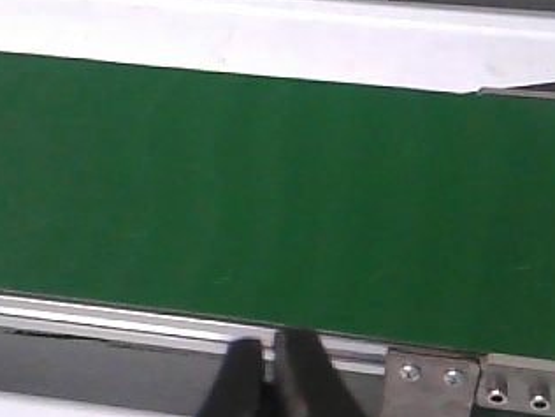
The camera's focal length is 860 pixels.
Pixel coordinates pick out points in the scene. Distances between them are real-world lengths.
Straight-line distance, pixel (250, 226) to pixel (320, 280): 1.5 inches.
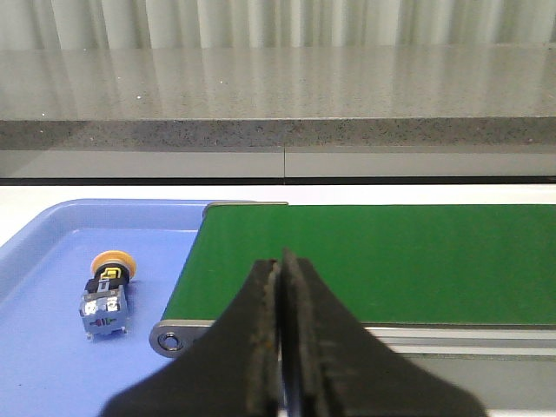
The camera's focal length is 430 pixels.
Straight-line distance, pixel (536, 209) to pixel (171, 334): 12.6 inches.
